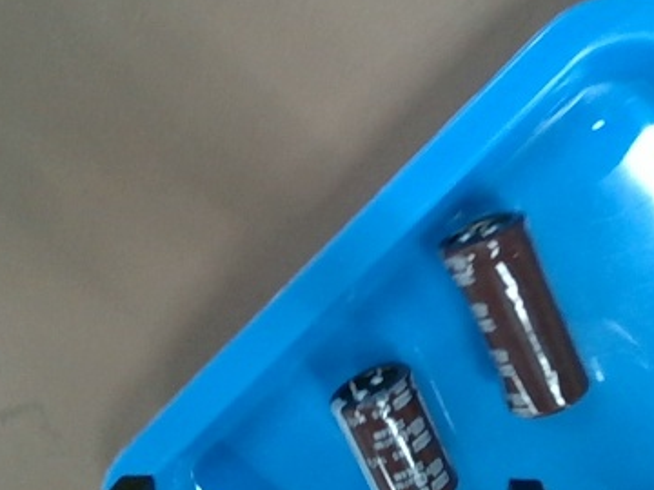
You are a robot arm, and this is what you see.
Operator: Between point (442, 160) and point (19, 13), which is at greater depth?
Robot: Point (19, 13).
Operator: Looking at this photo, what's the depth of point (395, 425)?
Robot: 0.222 m.
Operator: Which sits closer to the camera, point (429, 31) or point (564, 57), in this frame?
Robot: Point (564, 57).
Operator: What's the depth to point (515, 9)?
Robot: 0.216 m.
